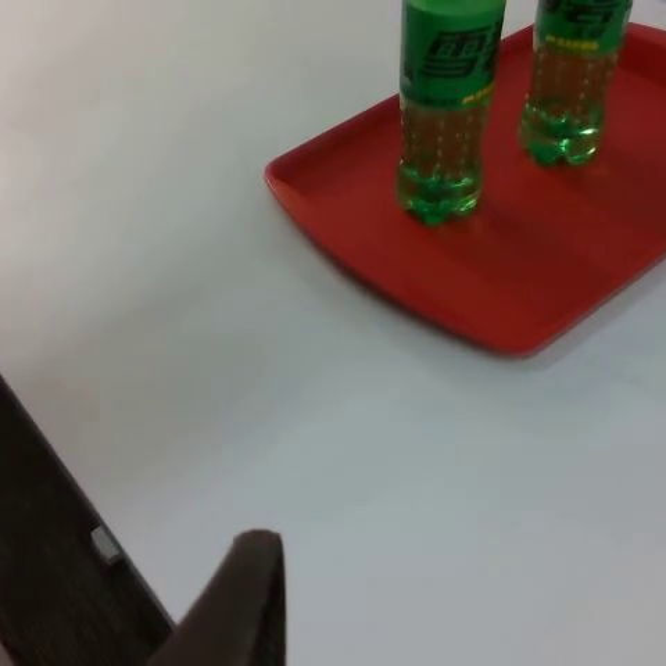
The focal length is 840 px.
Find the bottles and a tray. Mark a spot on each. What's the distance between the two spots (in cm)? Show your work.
Bottles: pixel (443, 124), depth ~ 54.5 cm
Tray: pixel (544, 264), depth ~ 57.0 cm
Offset across the image ~ 11.3 cm
Depth offset = 57.0 - 54.5 = 2.5 cm
Straight-line distance = sqrt(offset across the image**2 + depth offset**2) = sqrt(11.3**2 + 2.5**2) = 11.6 cm
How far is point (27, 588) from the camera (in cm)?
131.2
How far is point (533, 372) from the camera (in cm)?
51.1
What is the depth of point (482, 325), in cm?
53.6
